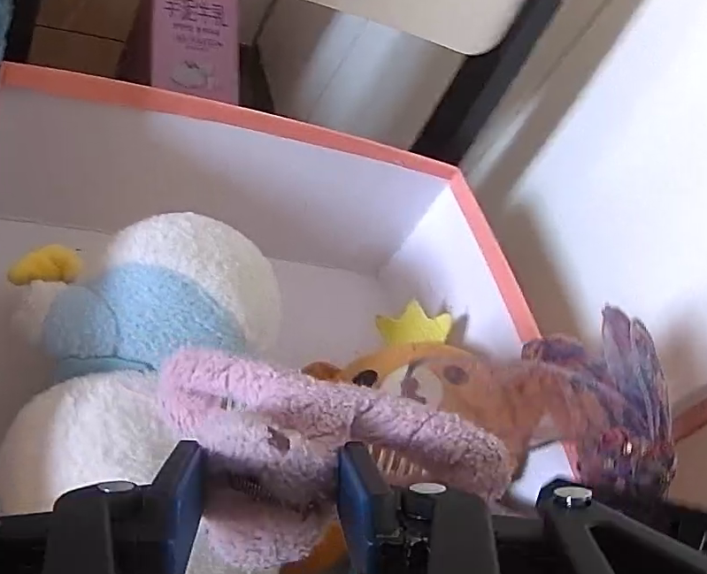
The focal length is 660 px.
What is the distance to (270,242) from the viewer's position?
46.7 centimetres

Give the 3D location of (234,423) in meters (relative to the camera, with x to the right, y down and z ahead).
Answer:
(-0.025, 0.029, 0.137)

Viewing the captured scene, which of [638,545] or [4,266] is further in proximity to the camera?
[4,266]

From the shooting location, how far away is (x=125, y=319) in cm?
27.1

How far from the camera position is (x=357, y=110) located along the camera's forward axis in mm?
885

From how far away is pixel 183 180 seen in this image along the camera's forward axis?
402 millimetres

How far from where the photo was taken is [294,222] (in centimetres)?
45.8

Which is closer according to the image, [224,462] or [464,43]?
[224,462]

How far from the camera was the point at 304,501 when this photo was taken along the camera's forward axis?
0.135m

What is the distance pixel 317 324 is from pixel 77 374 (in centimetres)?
22.3

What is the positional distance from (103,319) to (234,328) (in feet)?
0.192

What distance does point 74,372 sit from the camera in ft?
0.839

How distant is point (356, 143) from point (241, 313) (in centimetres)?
17.7

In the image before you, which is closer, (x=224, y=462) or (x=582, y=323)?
(x=224, y=462)

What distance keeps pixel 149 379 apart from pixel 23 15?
237 millimetres

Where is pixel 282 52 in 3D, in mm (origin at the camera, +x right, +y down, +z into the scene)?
(-121, -426, 1152)

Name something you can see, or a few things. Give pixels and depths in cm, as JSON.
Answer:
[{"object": "fuzzy pink plush", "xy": [326, 428], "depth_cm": 14.1}]

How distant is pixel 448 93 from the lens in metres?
0.499
